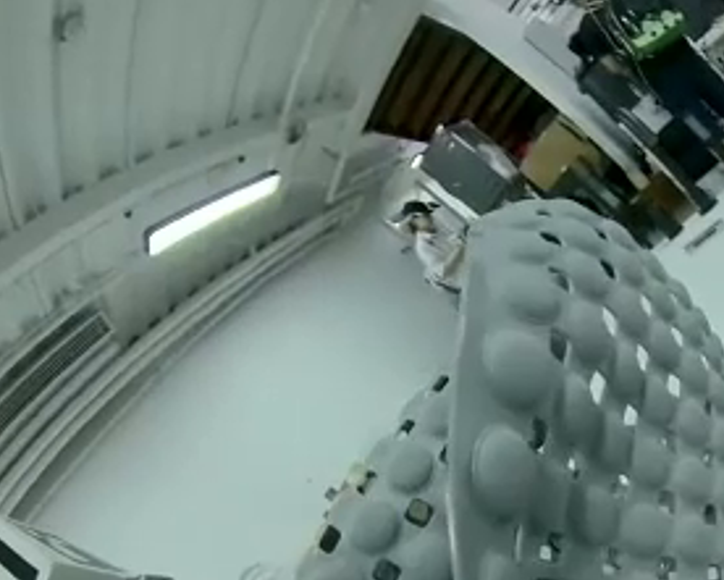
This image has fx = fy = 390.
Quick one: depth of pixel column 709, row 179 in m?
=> 1.91 meters.
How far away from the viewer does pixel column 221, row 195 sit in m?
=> 2.91 meters.
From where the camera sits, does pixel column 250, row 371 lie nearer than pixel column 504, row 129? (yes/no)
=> Yes.
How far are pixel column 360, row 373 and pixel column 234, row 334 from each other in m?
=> 1.24 meters.
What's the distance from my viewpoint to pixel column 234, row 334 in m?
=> 3.93 meters.
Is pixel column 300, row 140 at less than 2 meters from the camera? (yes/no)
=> No.
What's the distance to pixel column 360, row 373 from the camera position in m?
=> 4.06 meters.
